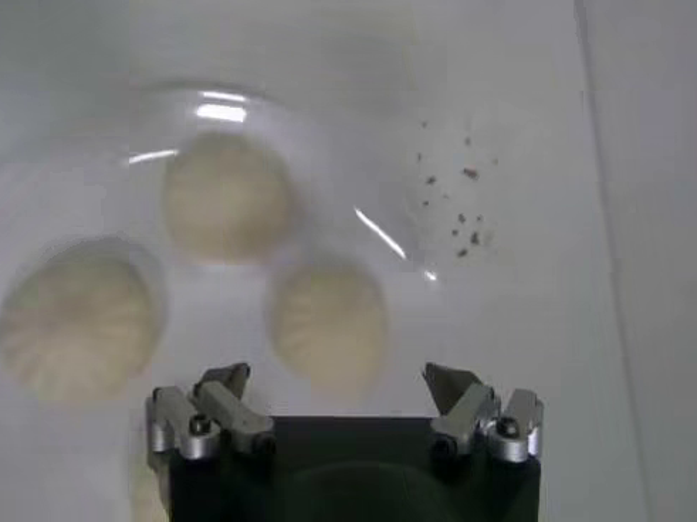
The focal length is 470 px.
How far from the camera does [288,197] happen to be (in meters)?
0.331

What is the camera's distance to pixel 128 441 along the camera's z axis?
0.273 m

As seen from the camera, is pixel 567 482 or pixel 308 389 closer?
pixel 308 389

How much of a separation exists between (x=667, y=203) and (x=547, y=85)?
6.24 inches

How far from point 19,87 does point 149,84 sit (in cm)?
8.0

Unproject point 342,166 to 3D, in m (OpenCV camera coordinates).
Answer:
(-0.005, -0.071, 0.350)

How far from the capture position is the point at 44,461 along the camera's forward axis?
253mm

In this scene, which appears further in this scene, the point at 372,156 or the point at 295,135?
the point at 372,156

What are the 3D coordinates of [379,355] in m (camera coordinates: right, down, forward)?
(0.022, 0.069, 0.343)

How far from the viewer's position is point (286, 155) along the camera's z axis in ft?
1.080

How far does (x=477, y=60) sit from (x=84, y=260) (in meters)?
0.363

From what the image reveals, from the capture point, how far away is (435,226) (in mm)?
381

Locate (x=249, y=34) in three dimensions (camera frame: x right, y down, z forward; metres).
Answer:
(-0.075, -0.171, 0.346)

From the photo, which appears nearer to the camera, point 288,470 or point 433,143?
point 288,470

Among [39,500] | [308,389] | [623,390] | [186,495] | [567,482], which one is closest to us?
[186,495]

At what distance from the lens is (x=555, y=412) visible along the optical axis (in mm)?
398

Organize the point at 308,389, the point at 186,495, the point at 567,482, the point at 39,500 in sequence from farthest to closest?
the point at 567,482, the point at 308,389, the point at 39,500, the point at 186,495

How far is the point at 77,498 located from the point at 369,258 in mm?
240

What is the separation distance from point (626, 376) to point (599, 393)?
0.035 metres

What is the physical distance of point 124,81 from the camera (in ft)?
1.002

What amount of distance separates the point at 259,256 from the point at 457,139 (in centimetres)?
20.2

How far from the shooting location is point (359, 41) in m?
0.381

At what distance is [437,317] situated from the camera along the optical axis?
0.366 metres
